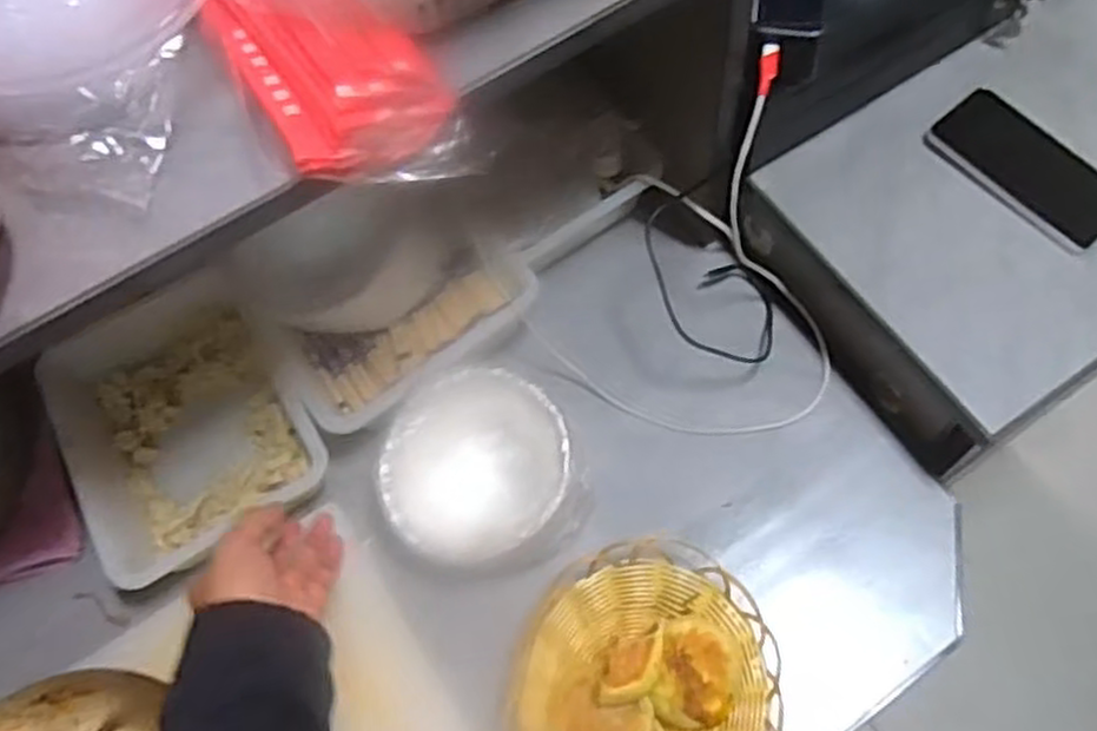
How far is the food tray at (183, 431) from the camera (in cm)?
73.1
